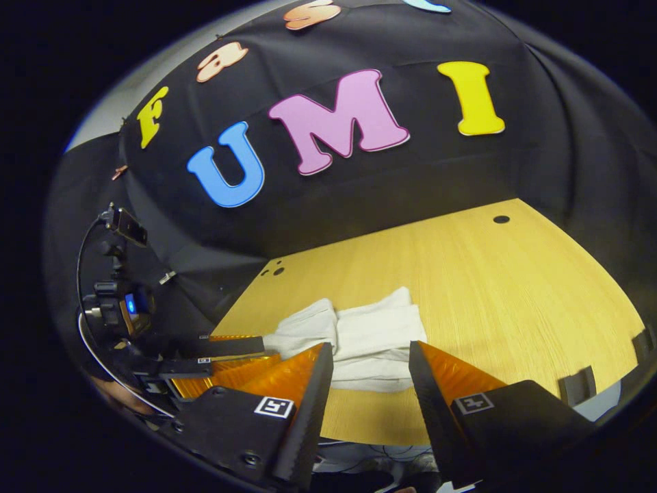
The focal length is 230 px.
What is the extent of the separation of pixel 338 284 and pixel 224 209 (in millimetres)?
628

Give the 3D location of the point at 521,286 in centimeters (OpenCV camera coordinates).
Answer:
(36.8, 8.8, 29.6)

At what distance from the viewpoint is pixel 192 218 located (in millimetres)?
936

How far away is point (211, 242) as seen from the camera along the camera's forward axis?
1013mm

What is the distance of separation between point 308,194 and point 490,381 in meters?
0.775

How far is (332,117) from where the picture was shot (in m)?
0.564

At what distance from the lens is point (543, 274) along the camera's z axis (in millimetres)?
279

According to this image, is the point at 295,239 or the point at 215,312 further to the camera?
the point at 215,312

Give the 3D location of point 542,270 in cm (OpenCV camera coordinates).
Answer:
(43.9, 5.6, 29.0)

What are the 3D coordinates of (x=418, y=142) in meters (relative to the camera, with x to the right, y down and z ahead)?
(0.261, -0.371, 0.564)

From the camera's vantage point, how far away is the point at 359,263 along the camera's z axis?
679 millimetres

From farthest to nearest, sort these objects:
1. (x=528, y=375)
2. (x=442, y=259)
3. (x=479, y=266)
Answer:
(x=442, y=259)
(x=479, y=266)
(x=528, y=375)

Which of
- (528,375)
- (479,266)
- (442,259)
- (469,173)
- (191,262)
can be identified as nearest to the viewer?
(528,375)

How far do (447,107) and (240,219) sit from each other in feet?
2.999

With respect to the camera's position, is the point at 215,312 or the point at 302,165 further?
the point at 215,312

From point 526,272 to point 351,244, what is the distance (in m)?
0.617

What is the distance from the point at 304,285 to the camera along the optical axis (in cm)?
70.2

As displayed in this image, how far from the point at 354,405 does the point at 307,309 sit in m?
0.295

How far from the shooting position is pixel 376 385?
27.5cm

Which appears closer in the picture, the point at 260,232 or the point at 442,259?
the point at 442,259

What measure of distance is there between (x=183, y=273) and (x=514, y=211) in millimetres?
1586

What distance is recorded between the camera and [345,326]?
0.411 meters

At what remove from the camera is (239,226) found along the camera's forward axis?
92.7 centimetres
